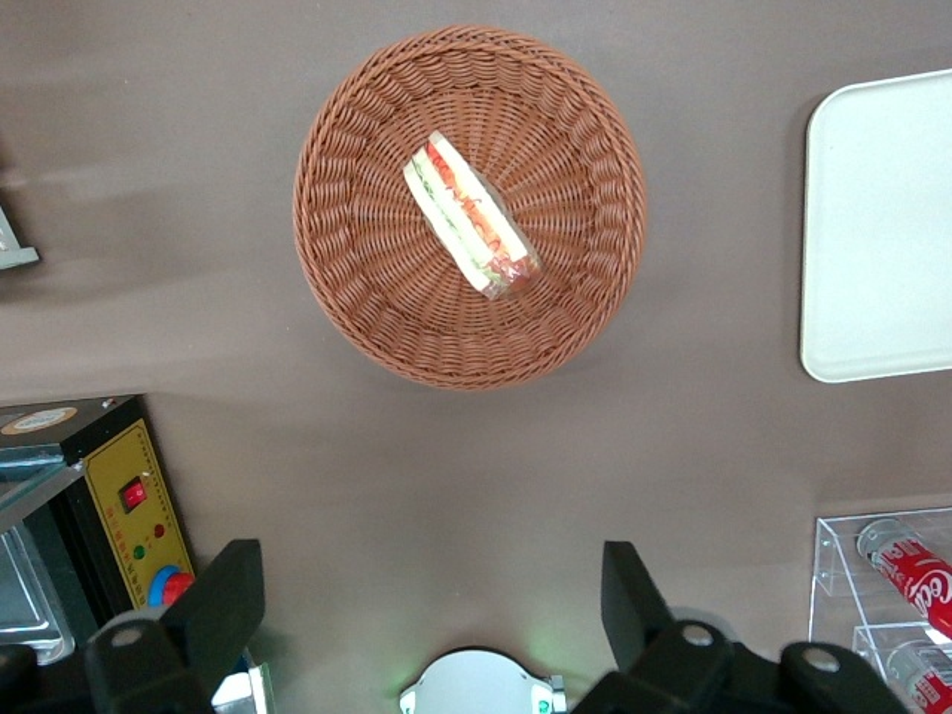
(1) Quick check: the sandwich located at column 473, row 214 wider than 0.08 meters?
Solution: no
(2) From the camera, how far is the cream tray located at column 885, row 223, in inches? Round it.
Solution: 20 inches
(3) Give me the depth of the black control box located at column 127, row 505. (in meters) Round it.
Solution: 0.56 meters
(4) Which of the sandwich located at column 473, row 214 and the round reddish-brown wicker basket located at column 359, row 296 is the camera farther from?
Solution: the round reddish-brown wicker basket
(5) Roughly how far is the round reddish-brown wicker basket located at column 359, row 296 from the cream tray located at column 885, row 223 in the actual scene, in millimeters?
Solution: 480 millimeters
